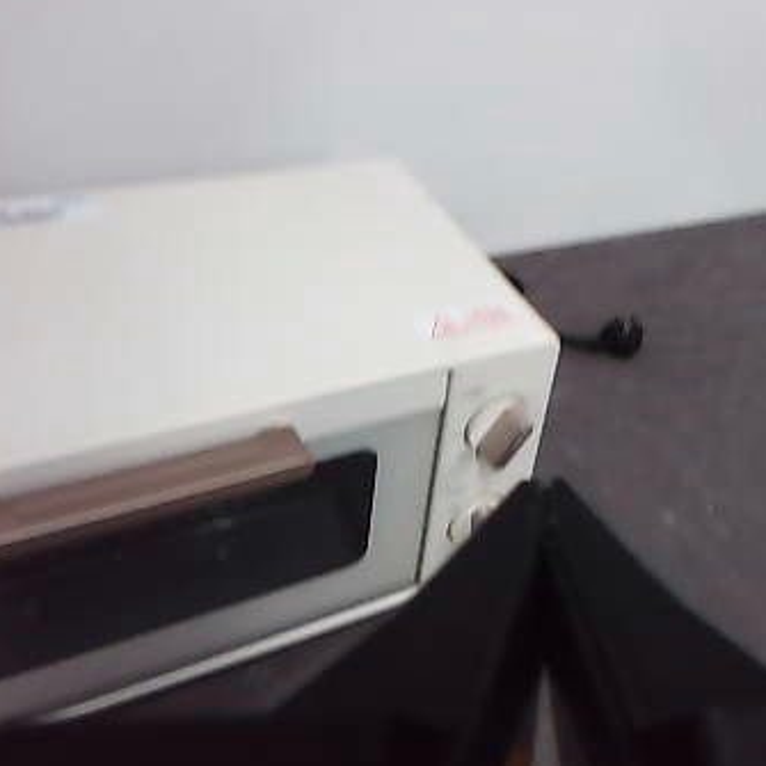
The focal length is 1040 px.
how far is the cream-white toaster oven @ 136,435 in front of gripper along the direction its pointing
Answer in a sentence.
Counting only the direction the gripper points, the cream-white toaster oven @ 136,435 is ahead of the jaw tips by 0.280 m.
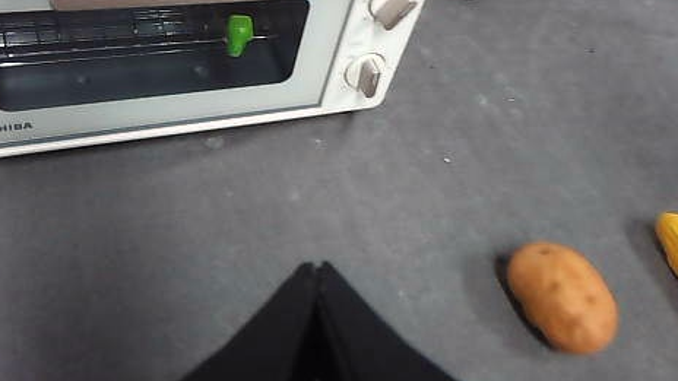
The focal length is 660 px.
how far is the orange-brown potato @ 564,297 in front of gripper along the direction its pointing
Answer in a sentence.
Counting only the direction the gripper points, the orange-brown potato @ 564,297 is ahead of the jaw tips by 0.315 m.
